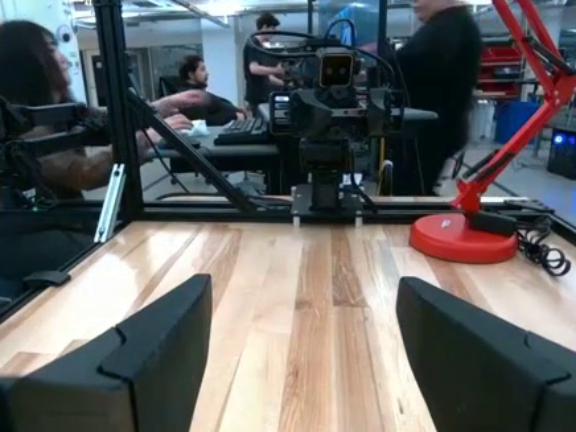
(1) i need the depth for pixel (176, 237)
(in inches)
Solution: Around 28.1 inches.
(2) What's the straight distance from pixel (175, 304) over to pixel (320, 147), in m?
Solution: It comes to 0.647 meters.
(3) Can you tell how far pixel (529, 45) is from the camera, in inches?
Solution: It's roughly 23.9 inches from the lens.
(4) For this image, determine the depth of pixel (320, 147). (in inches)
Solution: About 28.1 inches from the camera.
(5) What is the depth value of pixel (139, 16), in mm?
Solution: Estimated at 4198 millimeters.
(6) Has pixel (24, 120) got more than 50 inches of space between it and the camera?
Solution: No
